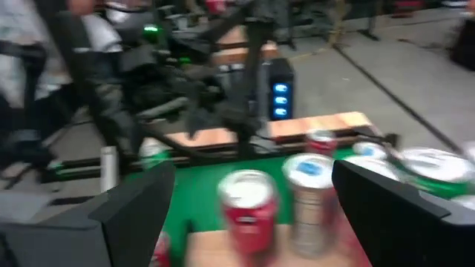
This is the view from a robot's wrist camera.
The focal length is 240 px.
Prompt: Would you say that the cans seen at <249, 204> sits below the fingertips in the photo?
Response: yes

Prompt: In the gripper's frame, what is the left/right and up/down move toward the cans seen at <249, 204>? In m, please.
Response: 0.003 metres right, then 0.098 metres down

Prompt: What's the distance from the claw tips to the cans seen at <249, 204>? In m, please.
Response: about 0.143 metres

